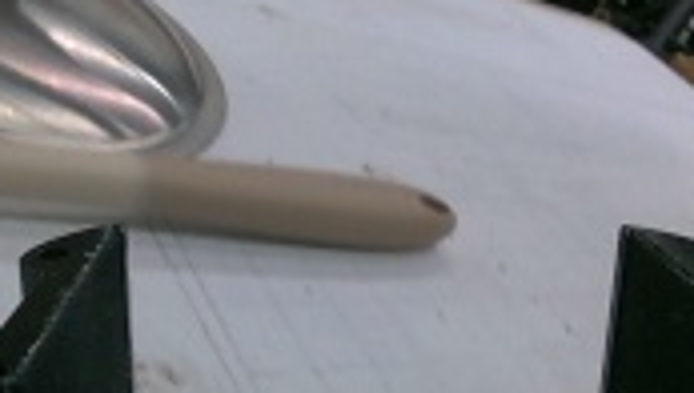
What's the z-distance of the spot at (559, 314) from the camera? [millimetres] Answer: approx. 304 millimeters
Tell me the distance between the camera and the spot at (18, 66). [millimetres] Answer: approx. 248 millimeters
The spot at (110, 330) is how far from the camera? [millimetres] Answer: approx. 97 millimeters
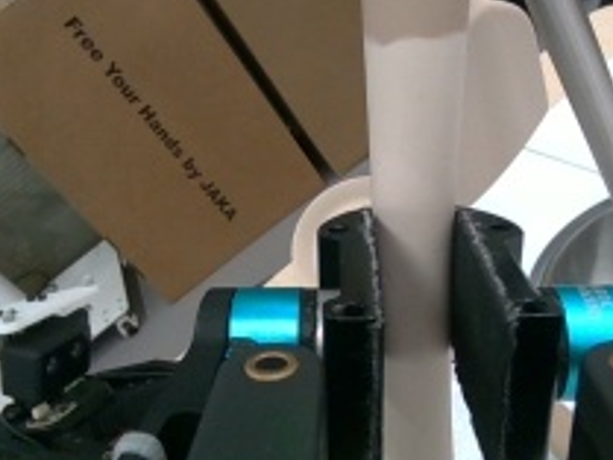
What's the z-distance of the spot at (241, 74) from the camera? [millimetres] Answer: approx. 1856 millimeters
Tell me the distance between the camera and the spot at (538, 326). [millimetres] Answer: approx. 72 millimeters
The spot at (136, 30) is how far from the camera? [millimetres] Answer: approx. 1730 millimeters
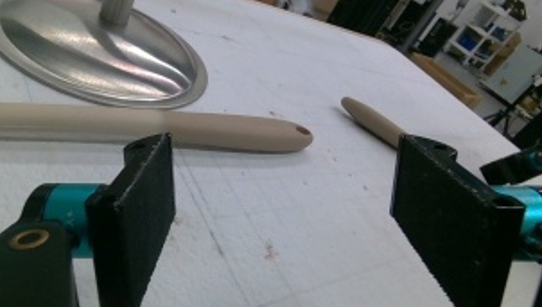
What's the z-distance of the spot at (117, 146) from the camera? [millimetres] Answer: approx. 193 millimeters
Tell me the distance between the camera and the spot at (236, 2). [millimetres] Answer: approx. 487 millimeters
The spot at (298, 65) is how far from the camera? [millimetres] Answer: approx. 421 millimeters
